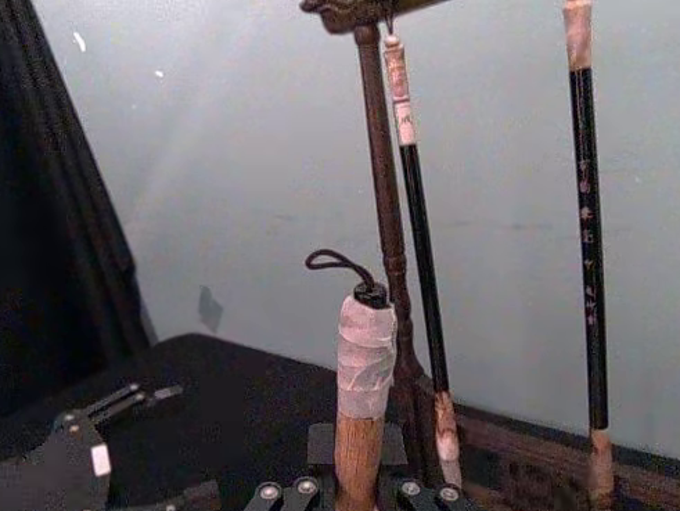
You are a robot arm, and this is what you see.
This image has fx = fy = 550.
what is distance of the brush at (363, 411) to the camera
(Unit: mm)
129 millimetres
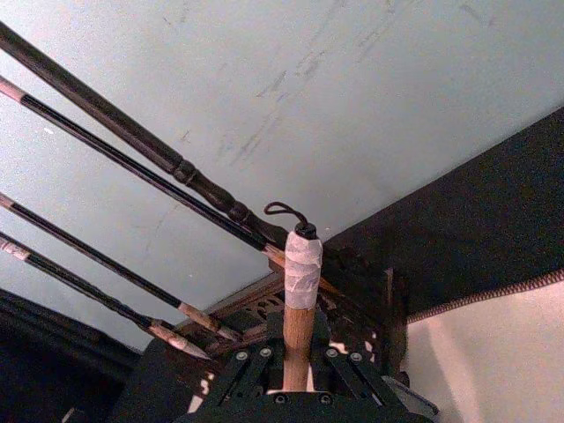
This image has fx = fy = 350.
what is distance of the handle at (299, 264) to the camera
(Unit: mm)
123 millimetres
